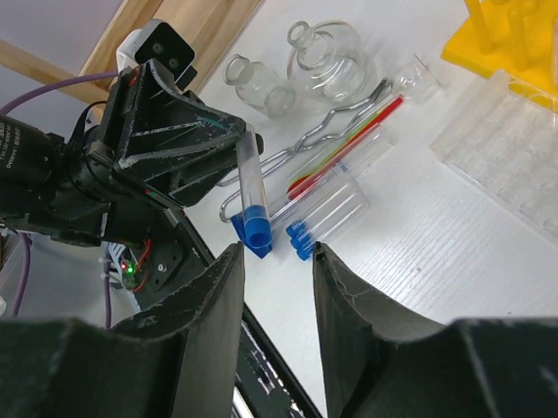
Q: i need the depth for the point at (254, 350)
a: 590 mm b: 908 mm c: 383 mm d: 248 mm
A: c
Q: Measured from the camera, is the point at (198, 218) farther than the point at (450, 204)?
a: Yes b: No
A: a
Q: From the camera, how far is the point at (60, 223)?
a: 185 mm b: 344 mm
A: b
Q: If I'm looking through this camera, how far away is the point at (187, 67)?
a: 329 mm b: 192 mm
A: a
